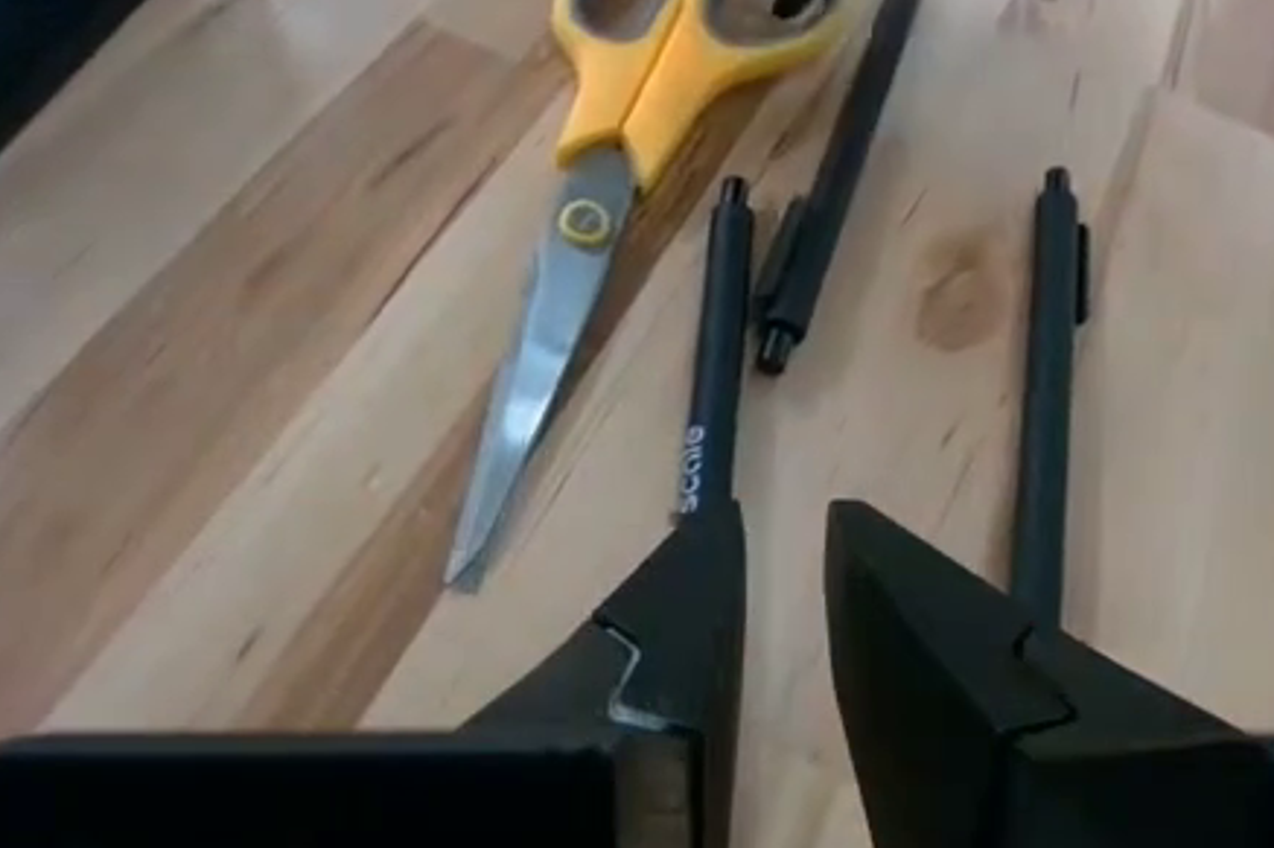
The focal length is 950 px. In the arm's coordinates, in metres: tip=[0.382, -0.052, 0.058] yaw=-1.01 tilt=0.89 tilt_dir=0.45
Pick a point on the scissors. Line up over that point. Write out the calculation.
Scissors: pixel (660, 68)
Where the gripper would land: (718, 690)
Error right in the image ~ -0.016 m
Error up in the image ~ 0.142 m
Image right, in the arm's axes = (cos(yaw), sin(yaw)) = (cos(-1.01), sin(-1.01)) = (0.532, -0.847)
Image up, in the arm's axes = (-sin(yaw), cos(yaw)) = (0.847, 0.532)
Move = error right * image right + error up * image up = -0.016 * (0.532, -0.847) + 0.142 * (0.847, 0.532) = (0.112, 0.089) m
Goal = tip + move = (0.382, -0.052) + (0.112, 0.089) = (0.494, 0.037) m
Length of the move = sqrt(0.112**2 + 0.089**2) = 0.143 m
Lined up to begin with (within 0.02 m)? 0.143 >= 0.02, so no
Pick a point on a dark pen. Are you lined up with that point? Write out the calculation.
Dark pen: pixel (718, 336)
Where the gripper would land: (718, 690)
Error right in the image ~ -0.001 m
Error up in the image ~ 0.072 m
Image right, in the arm's axes = (cos(yaw), sin(yaw)) = (cos(-1.01), sin(-1.01)) = (0.532, -0.847)
Image up, in the arm's axes = (-sin(yaw), cos(yaw)) = (0.847, 0.532)
Move = error right * image right + error up * image up = -0.001 * (0.532, -0.847) + 0.072 * (0.847, 0.532) = (0.060, 0.039) m
Goal = tip + move = (0.382, -0.052) + (0.060, 0.039) = (0.442, -0.013) m
Length of the move = sqrt(0.060**2 + 0.039**2) = 0.072 m
Lined up (within 0.02 m)? 0.072 >= 0.02, so no
